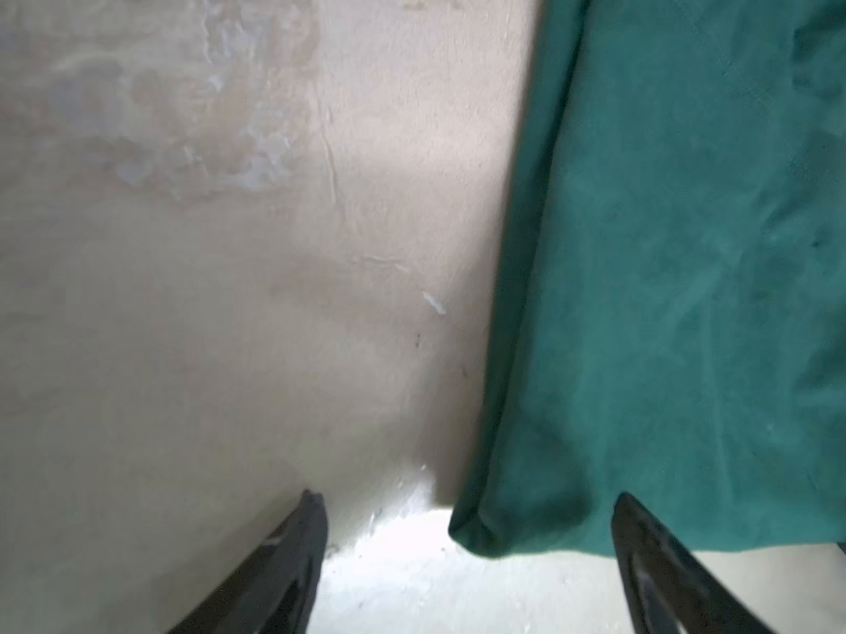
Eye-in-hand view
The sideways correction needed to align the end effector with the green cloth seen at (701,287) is 9.0 centimeters to the right.
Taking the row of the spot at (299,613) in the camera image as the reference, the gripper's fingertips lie above it.
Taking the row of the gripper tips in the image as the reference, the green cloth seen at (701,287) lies above it.
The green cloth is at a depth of 13.5 centimeters.
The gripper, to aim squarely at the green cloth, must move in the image up.
